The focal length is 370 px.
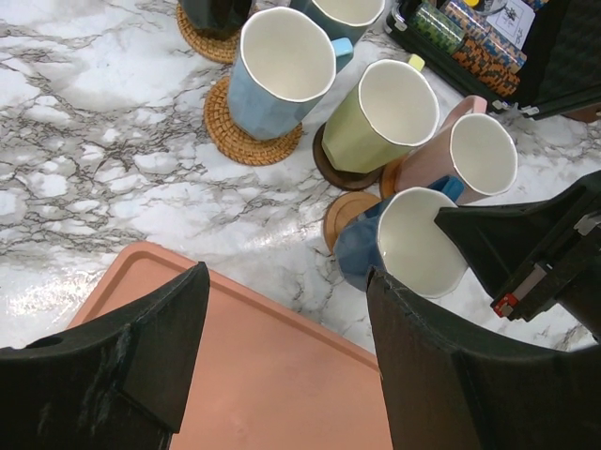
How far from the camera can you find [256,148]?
15.43 inches

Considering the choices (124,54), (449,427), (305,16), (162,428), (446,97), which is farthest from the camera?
(446,97)

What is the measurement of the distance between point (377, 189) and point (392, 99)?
116 millimetres

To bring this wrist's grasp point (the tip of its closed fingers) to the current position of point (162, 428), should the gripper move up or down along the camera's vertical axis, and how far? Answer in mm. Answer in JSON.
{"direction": "down", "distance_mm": 37}

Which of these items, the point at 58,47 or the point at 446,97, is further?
the point at 446,97

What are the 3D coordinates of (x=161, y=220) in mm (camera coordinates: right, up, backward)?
(-136, 8, -354)

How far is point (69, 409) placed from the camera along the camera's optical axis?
0.062 metres

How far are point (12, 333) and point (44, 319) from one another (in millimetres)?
24

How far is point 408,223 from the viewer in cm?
31.0

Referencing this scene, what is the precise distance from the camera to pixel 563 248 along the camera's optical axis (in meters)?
0.206

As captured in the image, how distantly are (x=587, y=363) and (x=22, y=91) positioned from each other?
434 mm

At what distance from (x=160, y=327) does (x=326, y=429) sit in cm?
31.5

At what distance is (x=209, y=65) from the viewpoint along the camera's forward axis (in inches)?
15.62

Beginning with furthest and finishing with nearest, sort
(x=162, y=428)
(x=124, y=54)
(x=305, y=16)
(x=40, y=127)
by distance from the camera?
(x=124, y=54) → (x=40, y=127) → (x=305, y=16) → (x=162, y=428)

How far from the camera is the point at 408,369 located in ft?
0.311

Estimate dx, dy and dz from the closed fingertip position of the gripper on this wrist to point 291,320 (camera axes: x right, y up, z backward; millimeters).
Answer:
(-4, -66, -195)

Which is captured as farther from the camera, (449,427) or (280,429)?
(280,429)

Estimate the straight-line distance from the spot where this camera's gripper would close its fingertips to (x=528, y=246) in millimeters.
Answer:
172

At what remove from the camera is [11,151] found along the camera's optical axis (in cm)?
32.2

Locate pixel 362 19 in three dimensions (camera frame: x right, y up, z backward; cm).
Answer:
(5.4, 19.4, -33.7)

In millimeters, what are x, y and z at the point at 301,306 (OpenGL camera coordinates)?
(-1, -80, -385)

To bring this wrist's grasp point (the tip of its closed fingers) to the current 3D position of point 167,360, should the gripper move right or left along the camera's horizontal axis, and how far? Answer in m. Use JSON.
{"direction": "left", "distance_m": 0.032}

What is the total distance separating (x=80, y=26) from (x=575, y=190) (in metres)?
0.439

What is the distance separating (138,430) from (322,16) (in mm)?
330

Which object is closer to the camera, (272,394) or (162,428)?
(162,428)

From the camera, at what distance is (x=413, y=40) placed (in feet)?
1.535

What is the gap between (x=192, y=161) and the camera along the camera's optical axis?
373mm
